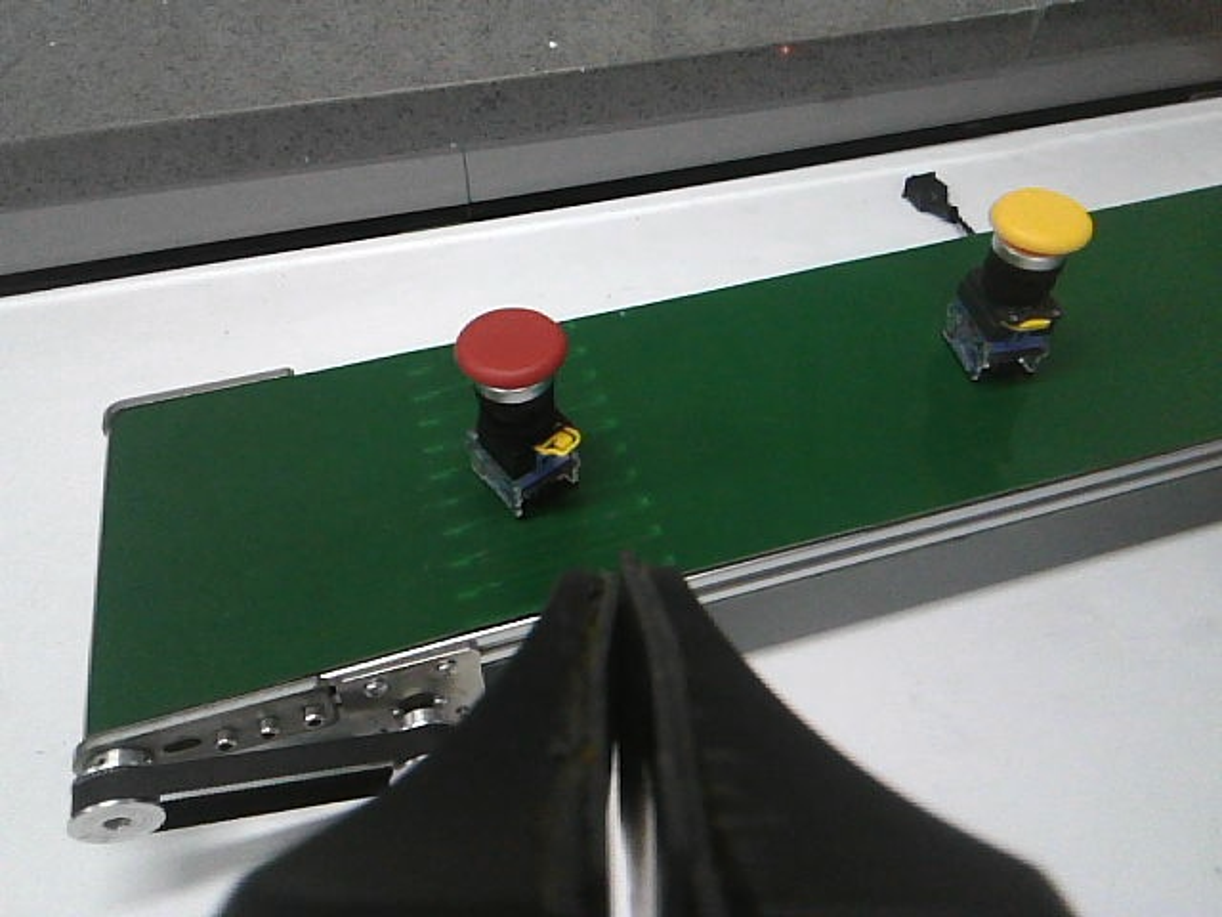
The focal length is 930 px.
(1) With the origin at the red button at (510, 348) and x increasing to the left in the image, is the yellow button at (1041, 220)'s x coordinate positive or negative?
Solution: Negative
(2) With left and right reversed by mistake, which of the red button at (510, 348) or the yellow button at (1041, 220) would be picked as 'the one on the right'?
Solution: The red button
